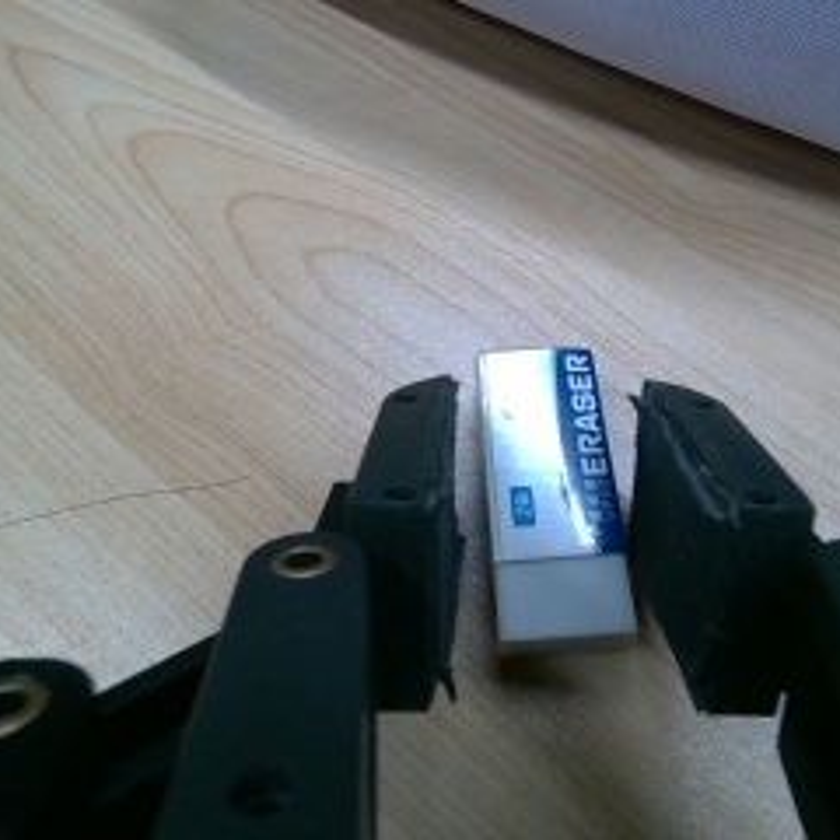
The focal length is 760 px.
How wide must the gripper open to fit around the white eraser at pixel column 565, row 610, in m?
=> ~0.015 m
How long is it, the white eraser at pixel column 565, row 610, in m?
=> ~0.038 m
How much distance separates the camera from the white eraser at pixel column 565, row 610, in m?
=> ~0.082 m
